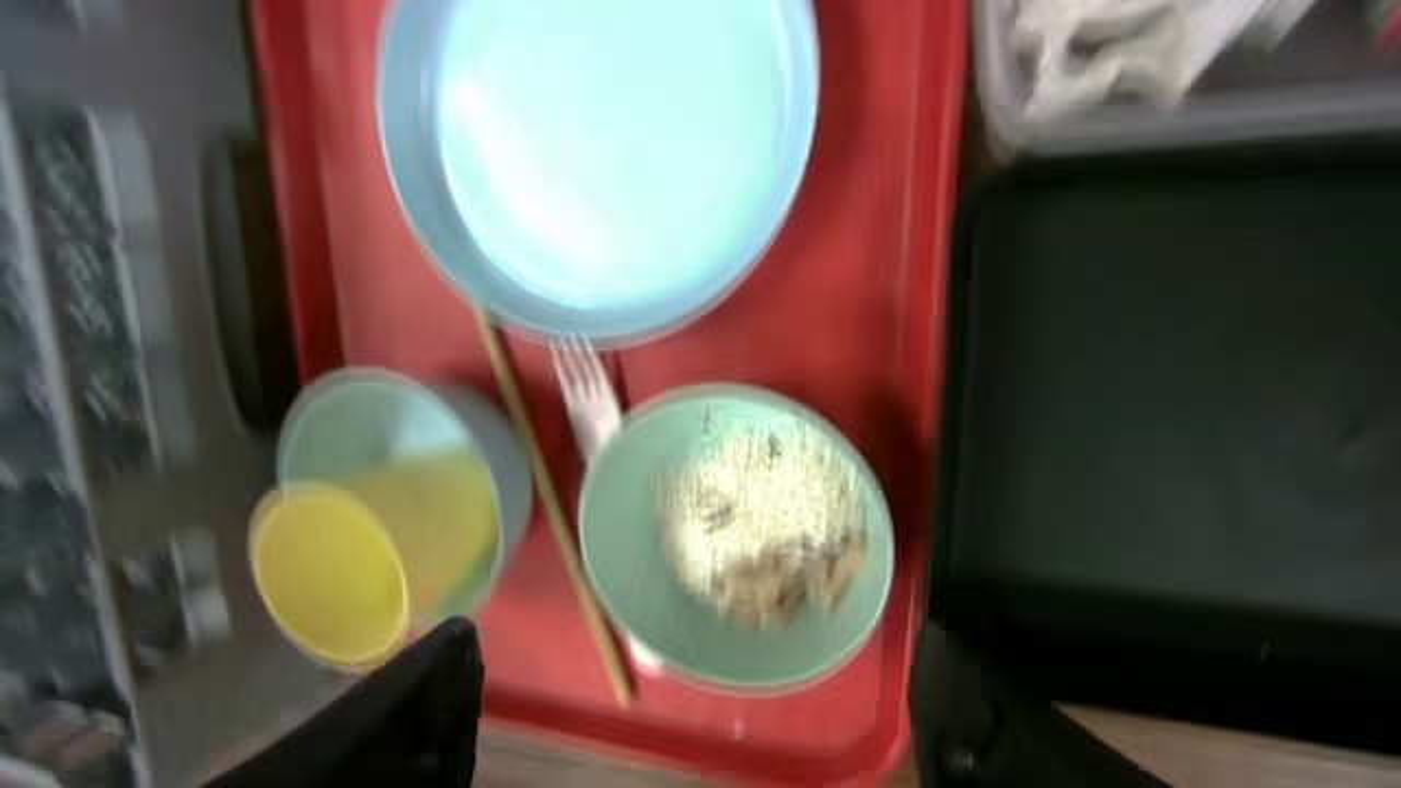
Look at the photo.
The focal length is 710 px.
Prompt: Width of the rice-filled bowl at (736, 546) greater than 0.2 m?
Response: No

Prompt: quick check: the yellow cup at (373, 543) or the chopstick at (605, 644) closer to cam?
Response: yellow cup

